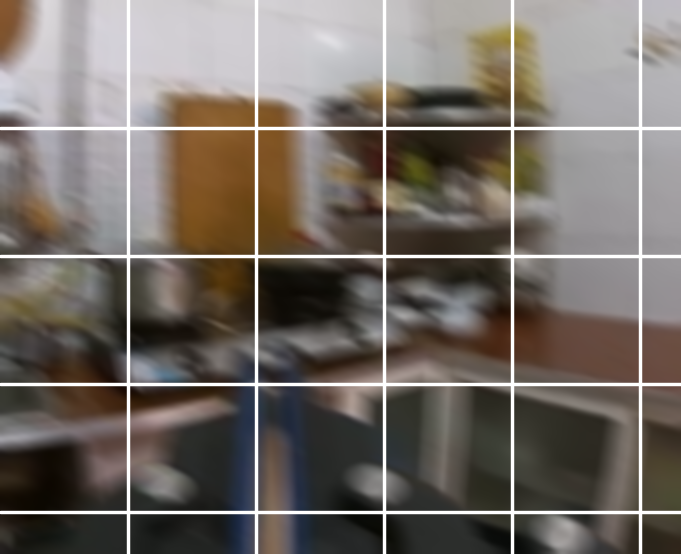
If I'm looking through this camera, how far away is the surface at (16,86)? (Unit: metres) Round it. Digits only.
1.3
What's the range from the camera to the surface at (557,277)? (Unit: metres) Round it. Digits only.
1.9
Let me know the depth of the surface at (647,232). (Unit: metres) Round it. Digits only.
1.6
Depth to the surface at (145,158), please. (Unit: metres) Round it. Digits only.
1.6
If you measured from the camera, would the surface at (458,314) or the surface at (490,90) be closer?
surface at (458,314)
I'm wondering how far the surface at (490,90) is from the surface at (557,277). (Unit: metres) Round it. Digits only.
0.7
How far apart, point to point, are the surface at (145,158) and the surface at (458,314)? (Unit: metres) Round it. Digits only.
1.0
